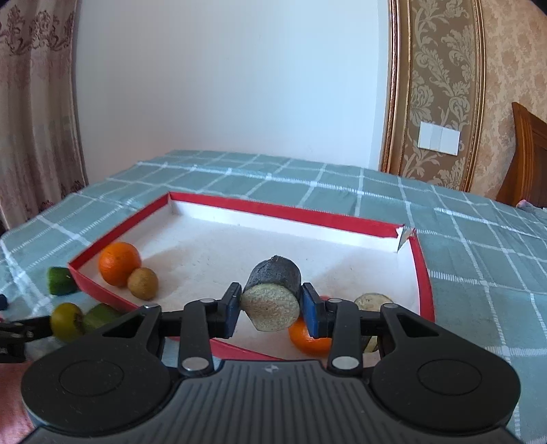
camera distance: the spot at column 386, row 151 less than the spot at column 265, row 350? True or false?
false
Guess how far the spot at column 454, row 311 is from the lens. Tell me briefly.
About 195 millimeters.
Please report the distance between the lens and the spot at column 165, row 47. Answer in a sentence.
The camera is 693 millimeters from the spot at column 165, row 47.
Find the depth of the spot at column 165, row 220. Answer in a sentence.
I'd say 330 millimeters.
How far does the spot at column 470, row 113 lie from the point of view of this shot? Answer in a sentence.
I'd say 627 millimeters.
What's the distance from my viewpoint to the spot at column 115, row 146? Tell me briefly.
Somewhere near 874 millimeters.
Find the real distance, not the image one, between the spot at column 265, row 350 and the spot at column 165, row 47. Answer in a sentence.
I'd say 980 millimeters.
